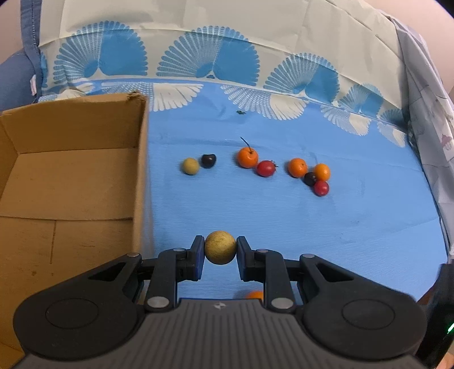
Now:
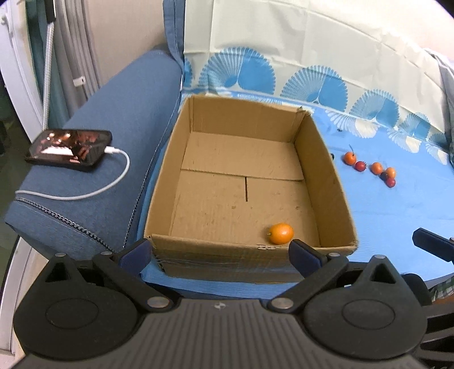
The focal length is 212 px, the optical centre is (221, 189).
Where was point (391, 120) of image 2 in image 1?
[328, 94]
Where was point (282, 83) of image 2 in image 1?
[157, 57]
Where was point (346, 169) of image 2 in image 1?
[238, 175]
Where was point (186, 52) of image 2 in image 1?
[41, 44]
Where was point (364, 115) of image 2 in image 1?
[287, 88]
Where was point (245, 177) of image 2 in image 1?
[55, 222]
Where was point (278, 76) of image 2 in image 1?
[151, 49]
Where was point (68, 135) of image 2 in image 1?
out of view
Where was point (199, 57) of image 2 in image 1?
[51, 48]
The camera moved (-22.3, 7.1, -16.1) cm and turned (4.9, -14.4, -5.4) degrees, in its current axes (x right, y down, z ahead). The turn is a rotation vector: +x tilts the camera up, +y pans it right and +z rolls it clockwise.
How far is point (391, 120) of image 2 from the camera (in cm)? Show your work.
Match in image 1: (328, 94)
Lens distortion: too large to triangulate
Depth ≈ 65.8 cm
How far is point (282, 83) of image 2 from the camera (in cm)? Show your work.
Match in image 1: (157, 57)
Lens distortion: too large to triangulate
Depth ≈ 64.1 cm
